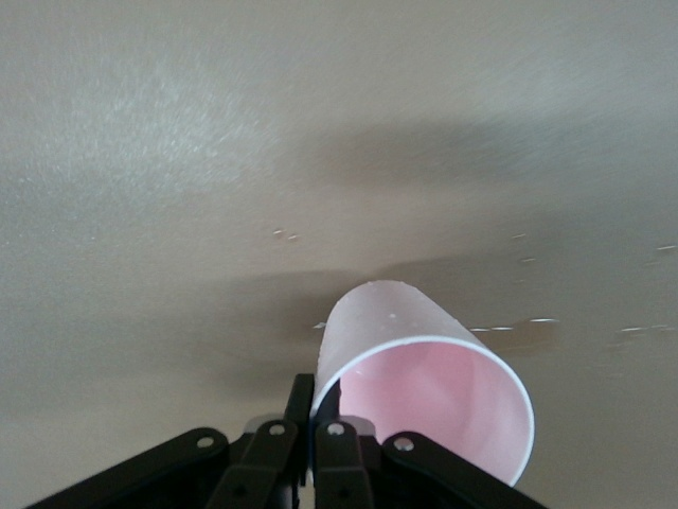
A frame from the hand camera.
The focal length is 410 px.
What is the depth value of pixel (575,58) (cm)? 21.1 cm
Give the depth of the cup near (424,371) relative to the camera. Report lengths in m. 0.216 m
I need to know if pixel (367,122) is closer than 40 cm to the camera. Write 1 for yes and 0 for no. 1
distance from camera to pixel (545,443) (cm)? 27.4 cm
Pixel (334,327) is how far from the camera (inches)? 7.4 in
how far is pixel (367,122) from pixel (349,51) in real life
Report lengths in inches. 1.4 in
